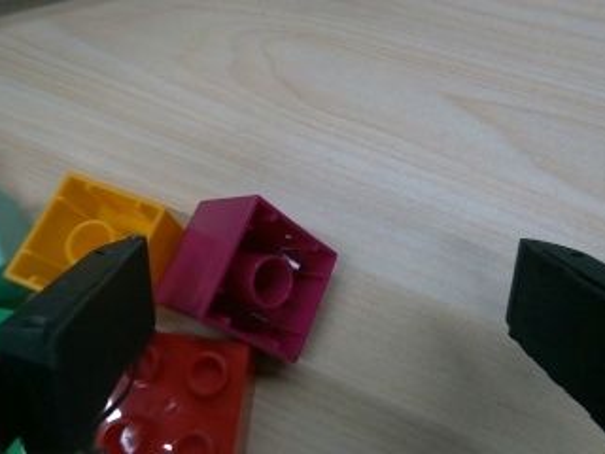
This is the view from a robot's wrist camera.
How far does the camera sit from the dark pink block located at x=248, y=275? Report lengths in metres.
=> 0.099
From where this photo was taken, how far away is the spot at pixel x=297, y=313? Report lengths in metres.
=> 0.110
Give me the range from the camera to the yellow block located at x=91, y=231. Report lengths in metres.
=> 0.109
